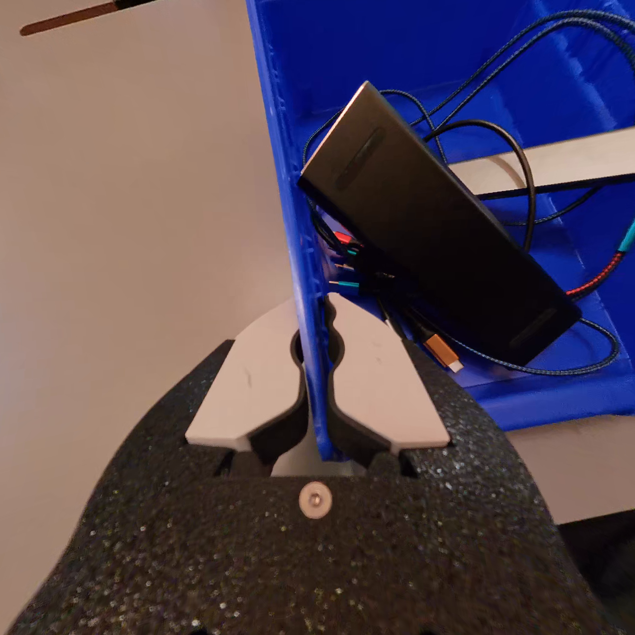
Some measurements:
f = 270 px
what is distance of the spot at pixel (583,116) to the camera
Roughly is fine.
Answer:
about 17 centimeters
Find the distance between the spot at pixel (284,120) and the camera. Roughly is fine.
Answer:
about 15 centimeters
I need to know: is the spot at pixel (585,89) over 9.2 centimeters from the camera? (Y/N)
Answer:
Y
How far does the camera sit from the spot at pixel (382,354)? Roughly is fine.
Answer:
about 9 centimeters
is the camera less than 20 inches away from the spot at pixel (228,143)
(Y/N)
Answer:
Y
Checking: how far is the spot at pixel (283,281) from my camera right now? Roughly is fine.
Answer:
about 21 centimeters
